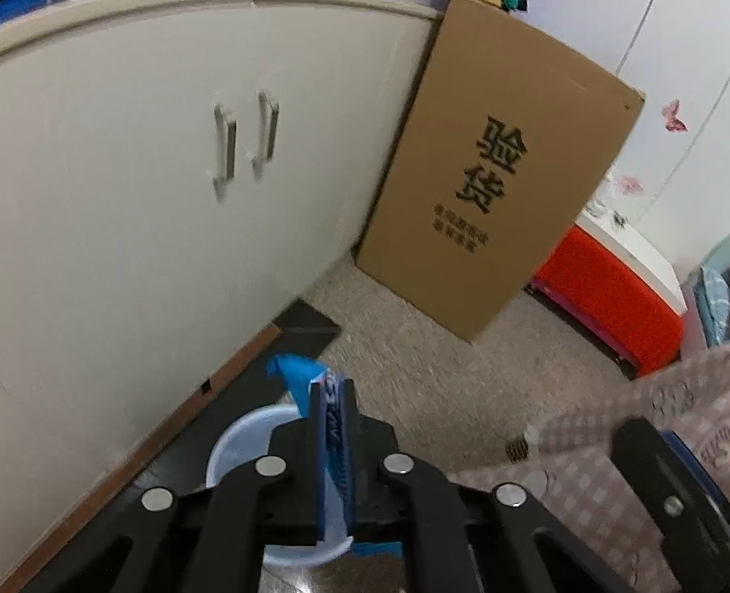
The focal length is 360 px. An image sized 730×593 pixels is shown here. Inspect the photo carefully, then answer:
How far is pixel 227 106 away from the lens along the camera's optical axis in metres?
0.329

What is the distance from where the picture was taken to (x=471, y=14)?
529 mm

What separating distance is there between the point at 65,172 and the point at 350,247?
2.841 feet

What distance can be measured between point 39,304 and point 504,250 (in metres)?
0.882

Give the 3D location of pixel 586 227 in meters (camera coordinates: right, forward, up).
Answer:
(0.741, 1.029, 0.228)

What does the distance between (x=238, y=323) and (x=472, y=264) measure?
1.917 feet

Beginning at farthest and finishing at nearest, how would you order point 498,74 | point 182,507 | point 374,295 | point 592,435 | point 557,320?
point 557,320, point 374,295, point 498,74, point 592,435, point 182,507

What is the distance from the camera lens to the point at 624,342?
112.7 centimetres

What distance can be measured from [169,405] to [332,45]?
26.82 inches

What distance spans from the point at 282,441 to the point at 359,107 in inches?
24.32

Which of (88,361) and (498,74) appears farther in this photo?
(498,74)

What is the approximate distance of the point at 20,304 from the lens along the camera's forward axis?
0.711 feet

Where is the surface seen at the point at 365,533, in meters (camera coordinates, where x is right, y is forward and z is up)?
(0.001, 0.064, -0.049)

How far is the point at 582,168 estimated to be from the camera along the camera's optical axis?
2.029 feet

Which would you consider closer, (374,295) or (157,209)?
(157,209)

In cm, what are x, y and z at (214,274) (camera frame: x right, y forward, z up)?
(-22.4, 51.1, 3.3)

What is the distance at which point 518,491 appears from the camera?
0.067m

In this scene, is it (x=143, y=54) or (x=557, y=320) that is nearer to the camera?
(x=143, y=54)

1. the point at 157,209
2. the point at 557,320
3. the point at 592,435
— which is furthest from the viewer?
the point at 557,320

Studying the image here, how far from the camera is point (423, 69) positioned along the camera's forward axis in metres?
0.708

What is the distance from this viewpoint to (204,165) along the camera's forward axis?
35.7cm

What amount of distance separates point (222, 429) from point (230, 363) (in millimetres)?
156

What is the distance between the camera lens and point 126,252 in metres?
0.321
